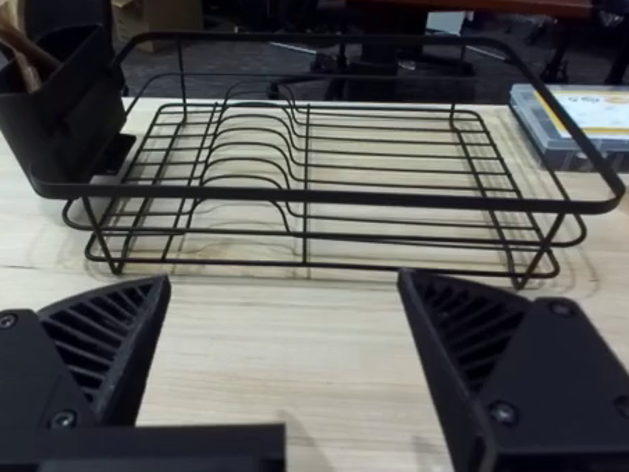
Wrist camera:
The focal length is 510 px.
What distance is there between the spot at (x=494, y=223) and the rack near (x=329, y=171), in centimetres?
Around 16.6 cm.
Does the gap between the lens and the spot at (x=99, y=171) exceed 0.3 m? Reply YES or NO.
YES.
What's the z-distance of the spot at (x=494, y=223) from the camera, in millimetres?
About 462 mm from the camera.
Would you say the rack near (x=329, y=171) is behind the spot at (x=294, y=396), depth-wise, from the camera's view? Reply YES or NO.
YES.
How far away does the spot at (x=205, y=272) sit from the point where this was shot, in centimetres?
40.5 cm, roughly.
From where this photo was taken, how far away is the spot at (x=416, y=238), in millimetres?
Estimated at 441 mm.
